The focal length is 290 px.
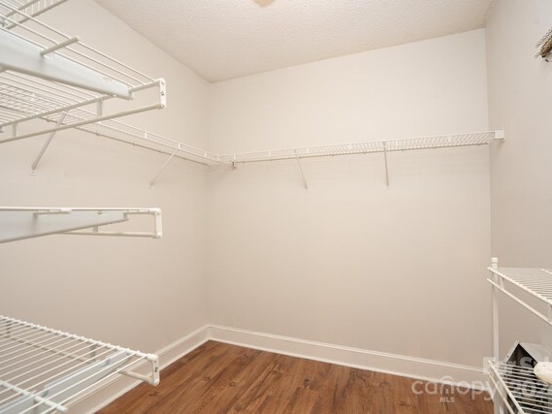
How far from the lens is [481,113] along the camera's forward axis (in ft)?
6.35

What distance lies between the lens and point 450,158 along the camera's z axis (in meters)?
2.00

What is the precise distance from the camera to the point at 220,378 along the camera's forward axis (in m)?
2.03

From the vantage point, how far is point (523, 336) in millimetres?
1410

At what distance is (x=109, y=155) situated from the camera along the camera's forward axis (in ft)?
5.96

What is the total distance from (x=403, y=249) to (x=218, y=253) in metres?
1.57

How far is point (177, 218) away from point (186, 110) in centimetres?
94

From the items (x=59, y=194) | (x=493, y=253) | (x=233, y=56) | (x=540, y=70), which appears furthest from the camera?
(x=233, y=56)

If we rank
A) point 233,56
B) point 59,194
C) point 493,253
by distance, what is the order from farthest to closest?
point 233,56
point 493,253
point 59,194

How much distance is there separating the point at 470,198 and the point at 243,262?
70.8 inches

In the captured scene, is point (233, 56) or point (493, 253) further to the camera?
point (233, 56)

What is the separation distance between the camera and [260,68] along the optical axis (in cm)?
248

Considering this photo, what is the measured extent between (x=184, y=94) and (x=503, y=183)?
238 centimetres

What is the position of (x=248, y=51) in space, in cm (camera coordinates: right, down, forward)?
(-21, -120, 223)

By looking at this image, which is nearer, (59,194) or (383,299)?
(59,194)

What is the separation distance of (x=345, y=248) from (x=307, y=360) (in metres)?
0.94

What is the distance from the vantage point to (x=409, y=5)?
5.72 feet

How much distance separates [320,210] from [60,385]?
191cm

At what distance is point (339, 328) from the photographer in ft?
7.40

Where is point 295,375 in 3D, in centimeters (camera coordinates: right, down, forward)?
(14, 121, 207)

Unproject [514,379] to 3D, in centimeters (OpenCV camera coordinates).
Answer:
(87, 63, 107)

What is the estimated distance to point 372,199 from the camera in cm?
218

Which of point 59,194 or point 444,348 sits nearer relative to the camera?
point 59,194
